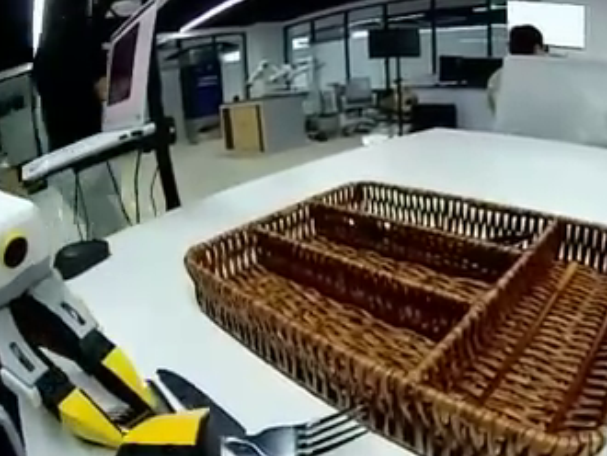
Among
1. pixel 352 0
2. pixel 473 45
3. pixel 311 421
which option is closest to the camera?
pixel 311 421

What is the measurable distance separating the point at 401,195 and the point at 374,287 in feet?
0.627

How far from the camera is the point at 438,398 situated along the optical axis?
0.506 feet

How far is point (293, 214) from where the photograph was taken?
0.434 metres

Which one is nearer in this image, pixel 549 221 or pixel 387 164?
pixel 549 221

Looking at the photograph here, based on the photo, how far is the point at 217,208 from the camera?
0.666 metres

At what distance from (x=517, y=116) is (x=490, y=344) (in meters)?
1.052

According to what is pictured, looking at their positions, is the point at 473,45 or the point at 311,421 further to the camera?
the point at 473,45

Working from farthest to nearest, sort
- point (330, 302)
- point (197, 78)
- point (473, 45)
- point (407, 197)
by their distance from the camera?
point (197, 78) → point (473, 45) → point (407, 197) → point (330, 302)

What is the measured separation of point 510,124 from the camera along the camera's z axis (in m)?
1.062

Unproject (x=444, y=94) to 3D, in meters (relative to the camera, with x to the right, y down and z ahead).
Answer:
(1.545, -1.572, 4.114)

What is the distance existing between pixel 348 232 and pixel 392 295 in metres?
0.153

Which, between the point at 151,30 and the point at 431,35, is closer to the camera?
the point at 151,30

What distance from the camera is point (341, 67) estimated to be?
5550 millimetres

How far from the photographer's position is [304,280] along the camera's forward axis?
35.5 cm

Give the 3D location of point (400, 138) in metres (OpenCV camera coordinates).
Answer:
(0.262, -0.253, 1.053)

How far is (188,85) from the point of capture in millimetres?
5842

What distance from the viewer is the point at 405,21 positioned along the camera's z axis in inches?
196.83

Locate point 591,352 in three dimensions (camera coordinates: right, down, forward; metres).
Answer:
(0.188, 0.083, 0.198)

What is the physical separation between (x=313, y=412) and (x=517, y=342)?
0.484ft

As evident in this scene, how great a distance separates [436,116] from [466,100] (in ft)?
1.312

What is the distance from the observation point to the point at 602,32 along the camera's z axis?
10.190 feet

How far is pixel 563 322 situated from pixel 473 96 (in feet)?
13.901
